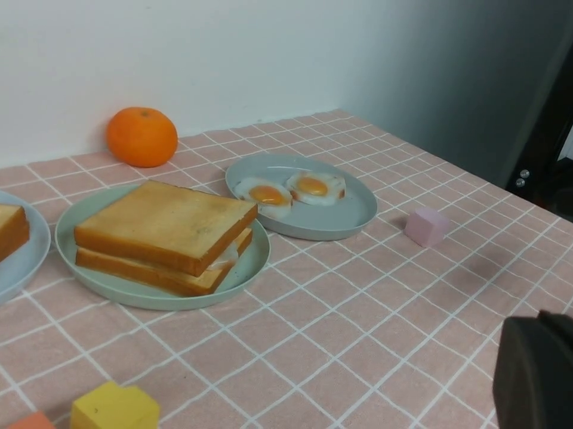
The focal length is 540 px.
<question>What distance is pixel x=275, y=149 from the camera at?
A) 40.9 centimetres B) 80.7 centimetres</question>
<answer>B</answer>
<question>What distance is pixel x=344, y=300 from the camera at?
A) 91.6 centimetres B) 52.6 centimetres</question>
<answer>B</answer>
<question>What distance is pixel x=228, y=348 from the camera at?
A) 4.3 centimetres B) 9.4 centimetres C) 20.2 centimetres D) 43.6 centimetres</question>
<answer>D</answer>
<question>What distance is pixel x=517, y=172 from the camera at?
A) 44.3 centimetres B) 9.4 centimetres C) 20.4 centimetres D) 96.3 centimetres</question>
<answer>D</answer>
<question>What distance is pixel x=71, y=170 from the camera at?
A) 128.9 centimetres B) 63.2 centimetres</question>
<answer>B</answer>
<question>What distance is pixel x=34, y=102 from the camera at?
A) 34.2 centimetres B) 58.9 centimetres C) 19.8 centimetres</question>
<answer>B</answer>
